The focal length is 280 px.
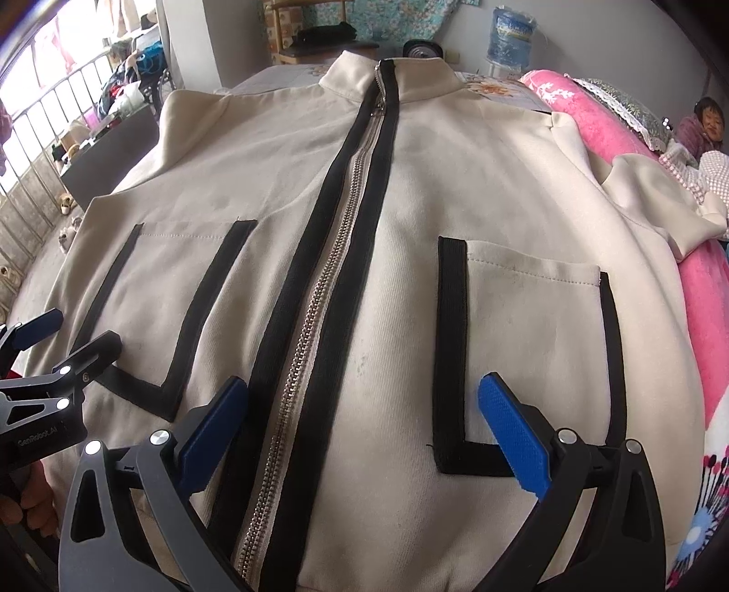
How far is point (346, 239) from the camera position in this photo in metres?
0.156

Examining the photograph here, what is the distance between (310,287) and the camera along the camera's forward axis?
141 mm

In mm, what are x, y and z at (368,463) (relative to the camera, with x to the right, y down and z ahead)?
(3, 62, 95)

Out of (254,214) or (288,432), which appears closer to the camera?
(288,432)

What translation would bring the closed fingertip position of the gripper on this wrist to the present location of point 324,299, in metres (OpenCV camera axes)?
(-0.019, -0.038, 0.008)

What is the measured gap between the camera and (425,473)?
0.299ft

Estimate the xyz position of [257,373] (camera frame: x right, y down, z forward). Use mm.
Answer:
(-47, 33, 118)

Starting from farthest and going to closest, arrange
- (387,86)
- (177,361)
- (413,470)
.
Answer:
(387,86), (177,361), (413,470)

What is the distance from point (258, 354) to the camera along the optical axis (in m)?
0.123

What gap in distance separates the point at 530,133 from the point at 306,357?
0.304 metres

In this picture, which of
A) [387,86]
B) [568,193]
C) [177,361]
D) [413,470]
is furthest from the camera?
[387,86]

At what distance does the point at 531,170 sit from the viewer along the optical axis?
0.196 m

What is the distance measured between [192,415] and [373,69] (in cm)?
34.1

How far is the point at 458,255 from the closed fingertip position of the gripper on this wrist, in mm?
83

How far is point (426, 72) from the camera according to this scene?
0.238m

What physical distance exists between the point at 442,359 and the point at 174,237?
0.188 meters

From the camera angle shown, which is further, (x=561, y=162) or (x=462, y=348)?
(x=561, y=162)

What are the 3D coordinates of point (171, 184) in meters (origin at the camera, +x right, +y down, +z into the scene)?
(-0.175, -0.108, 0.198)

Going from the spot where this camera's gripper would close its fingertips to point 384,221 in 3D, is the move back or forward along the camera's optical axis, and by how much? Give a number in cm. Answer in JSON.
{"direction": "forward", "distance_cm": 3.1}

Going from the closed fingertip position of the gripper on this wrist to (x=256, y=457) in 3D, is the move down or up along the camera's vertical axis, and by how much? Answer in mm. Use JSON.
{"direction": "down", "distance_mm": 30}

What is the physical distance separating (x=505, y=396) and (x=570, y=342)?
69mm

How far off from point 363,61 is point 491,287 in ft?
0.950

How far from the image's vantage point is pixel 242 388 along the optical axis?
0.346 feet

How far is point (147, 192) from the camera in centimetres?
19.5

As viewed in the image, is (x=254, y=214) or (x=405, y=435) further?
(x=254, y=214)

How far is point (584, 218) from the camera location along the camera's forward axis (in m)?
0.153

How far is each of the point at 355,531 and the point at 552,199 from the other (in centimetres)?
25.1
